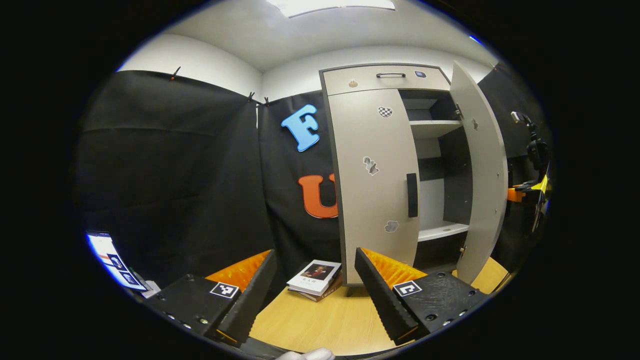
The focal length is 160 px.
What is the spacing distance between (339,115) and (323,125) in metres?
0.512

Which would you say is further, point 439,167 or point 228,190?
point 228,190

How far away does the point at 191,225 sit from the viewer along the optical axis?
0.545m

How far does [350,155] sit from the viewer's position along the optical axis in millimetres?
461

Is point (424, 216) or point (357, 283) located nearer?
point (357, 283)

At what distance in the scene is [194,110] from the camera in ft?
1.769

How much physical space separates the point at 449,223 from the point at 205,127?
1.288 m

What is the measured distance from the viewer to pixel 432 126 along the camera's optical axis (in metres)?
0.410

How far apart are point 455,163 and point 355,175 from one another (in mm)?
467

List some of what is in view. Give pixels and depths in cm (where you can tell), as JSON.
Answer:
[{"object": "grey shoe cabinet", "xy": [385, 80], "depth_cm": 40.9}, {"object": "table", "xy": [320, 325]}, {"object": "black vertical handle", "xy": [411, 195], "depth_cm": 39.5}, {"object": "shelves", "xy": [435, 128], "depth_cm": 42.7}, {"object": "lit screen", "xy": [107, 255]}]

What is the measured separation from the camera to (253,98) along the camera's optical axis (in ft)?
3.187

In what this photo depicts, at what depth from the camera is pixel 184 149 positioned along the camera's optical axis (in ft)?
1.736

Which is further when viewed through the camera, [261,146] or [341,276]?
[261,146]

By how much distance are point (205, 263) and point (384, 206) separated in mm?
861

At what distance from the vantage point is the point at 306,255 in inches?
41.08

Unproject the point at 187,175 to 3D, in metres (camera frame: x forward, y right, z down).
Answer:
(0.553, -0.598, -0.034)

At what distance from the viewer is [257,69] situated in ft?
4.441

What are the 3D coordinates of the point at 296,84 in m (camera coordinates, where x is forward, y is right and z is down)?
(1.302, -0.219, -1.106)
